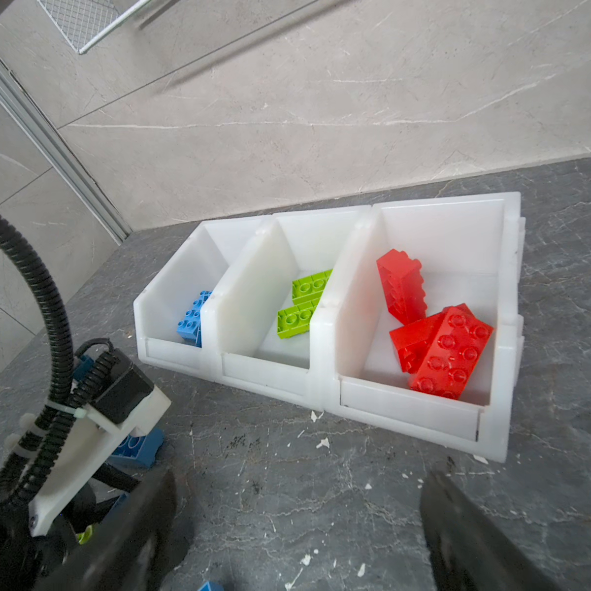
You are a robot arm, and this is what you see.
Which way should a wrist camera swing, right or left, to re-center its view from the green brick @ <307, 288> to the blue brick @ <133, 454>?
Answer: left
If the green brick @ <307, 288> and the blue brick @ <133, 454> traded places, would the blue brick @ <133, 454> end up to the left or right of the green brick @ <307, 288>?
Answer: right
